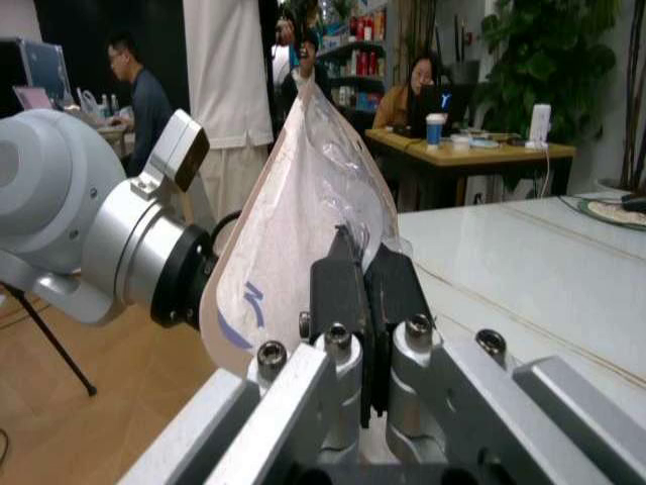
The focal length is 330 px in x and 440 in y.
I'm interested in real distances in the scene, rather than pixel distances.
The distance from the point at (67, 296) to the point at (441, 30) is 413.4 cm.
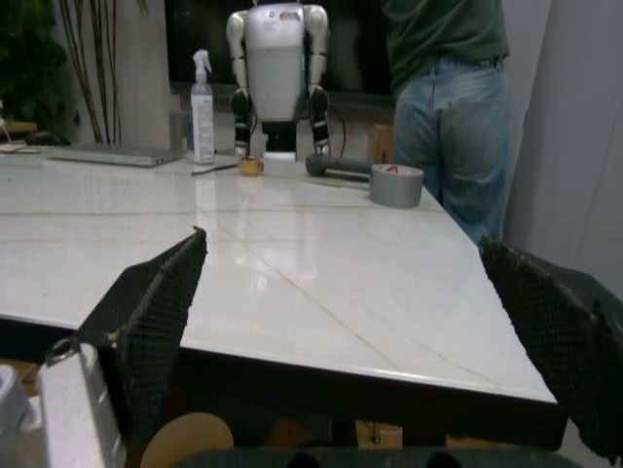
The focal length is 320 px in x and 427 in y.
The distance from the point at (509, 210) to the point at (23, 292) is 141.8 cm.
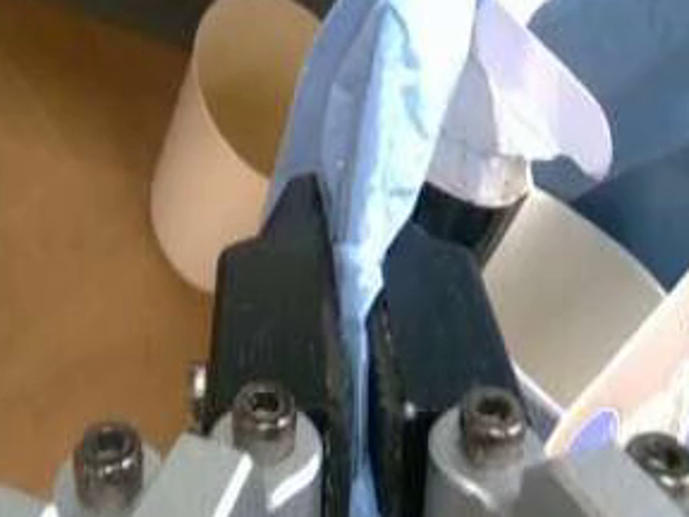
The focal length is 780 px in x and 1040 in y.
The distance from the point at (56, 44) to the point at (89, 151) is 13.7 cm.
